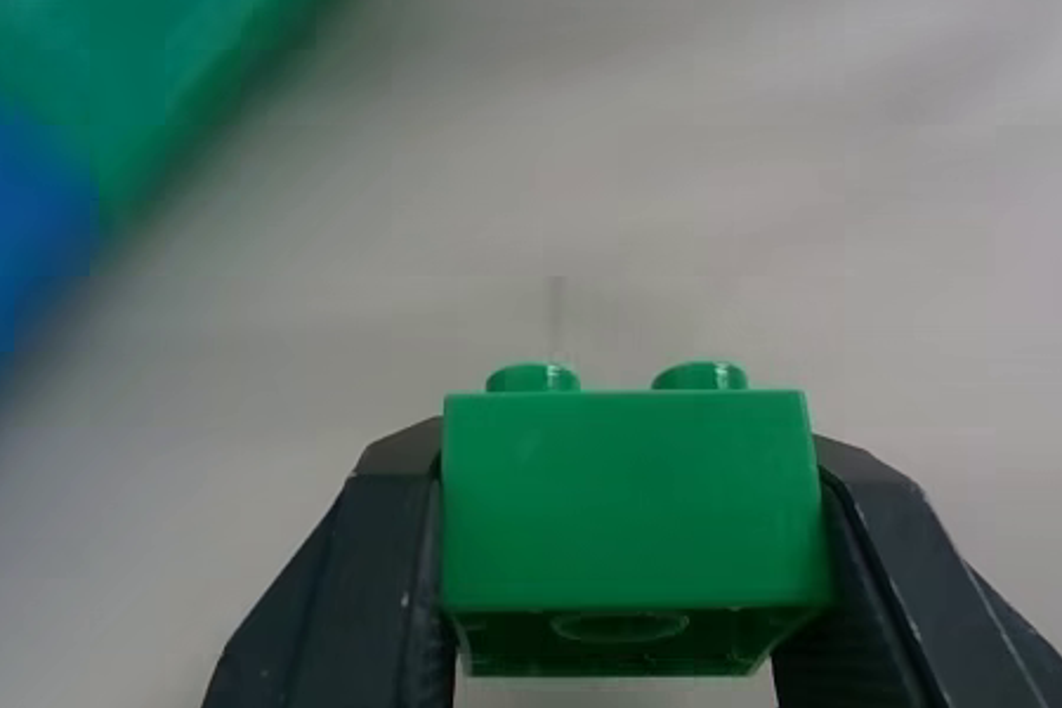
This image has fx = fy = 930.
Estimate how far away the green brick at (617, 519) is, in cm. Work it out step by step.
True span ≈ 3.1 cm
Endpoints: (444, 519), (820, 519)
Span in pixels = 820 − 444 = 376 px
Distance from the camera = focal length × true span / span in pixels = 930 × 3.1 / 376 = 7.7 cm
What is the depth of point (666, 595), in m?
0.074
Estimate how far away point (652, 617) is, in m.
0.078
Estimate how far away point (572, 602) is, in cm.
7.4
